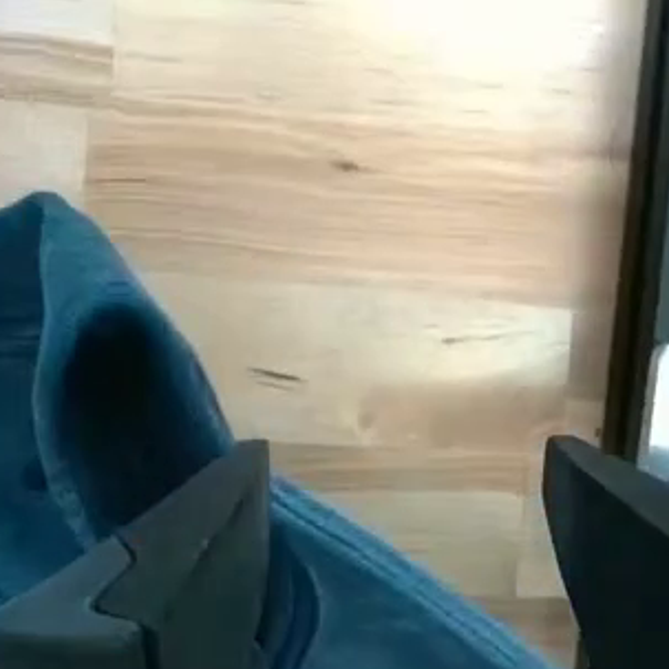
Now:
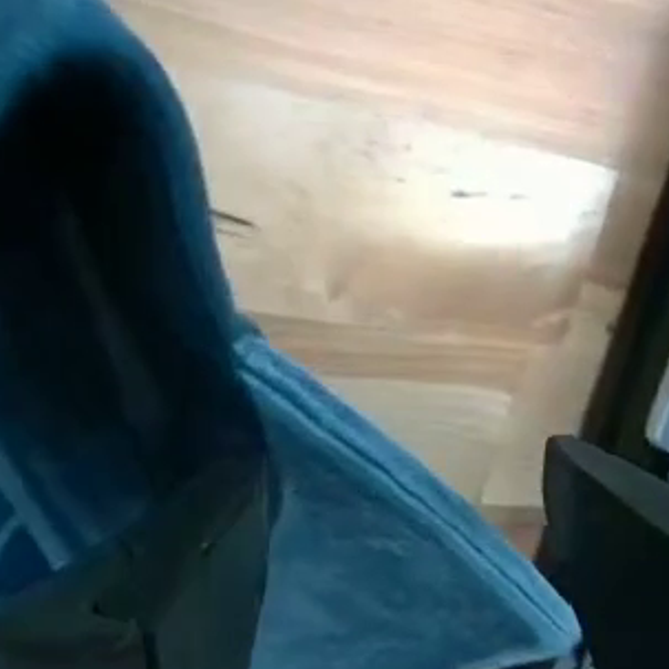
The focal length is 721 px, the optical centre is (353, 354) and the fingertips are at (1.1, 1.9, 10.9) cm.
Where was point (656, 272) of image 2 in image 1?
[621, 383]
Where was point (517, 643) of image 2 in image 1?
out of view
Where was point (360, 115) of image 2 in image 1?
[368, 295]
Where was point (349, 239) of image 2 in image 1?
[372, 383]
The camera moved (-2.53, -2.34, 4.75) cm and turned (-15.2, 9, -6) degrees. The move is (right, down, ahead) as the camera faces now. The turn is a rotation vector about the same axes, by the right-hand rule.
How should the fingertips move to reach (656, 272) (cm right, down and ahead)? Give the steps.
Match in image 1: (621, 383)
Lens distortion: small
Corrected for the turn = (621, 383) rotated by (15.2, -9, 6) degrees = (507, 214)
Parallax in x = 507 - 656 = -149 px
Pixels from centre = 507 - 353 = 154 px
Depth = (focal length * move right - pixels from centre * move ahead) / parallax = (721 * (-2.53) - 154 * 4.75) / (-149) = (-1824.13 - 731.5) / (-149) = -2555.63 / (-149) = 17.2 cm
Right of the camera = (x - centre x) * depth / focal length = (656 - 353) * 17.2 / 721 = 7.2 cm
Down from the camera = (y - centre y) * depth / focal length = (272 - 354) * 17.2 / 721 = -2.0 cm
Offset = (right, down, depth) - fingertips = (7.2, -2.0, 17.2) - (1.1, 1.9, 10.9) = (6.1, -3.9, 6.3) cm
Is that point where the fingertips would close? no
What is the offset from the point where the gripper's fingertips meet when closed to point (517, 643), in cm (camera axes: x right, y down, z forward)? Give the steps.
Match in image 1: out of view, so can't triangulate
Depth by eye ~ 16.4 cm
Right of the camera = (x - centre x) * depth / focal length = (517 - 353) * 16.4 / 721 = 3.7 cm
Down from the camera = (y - centre y) * depth / focal length = (643 - 354) * 16.4 / 721 = 6.6 cm
Offset = (right, down, depth) - fingertips = (3.7, 6.6, 16.4) - (1.1, 1.9, 10.9) = (2.6, 4.7, 5.5) cm
Is that point where the fingertips would close? no
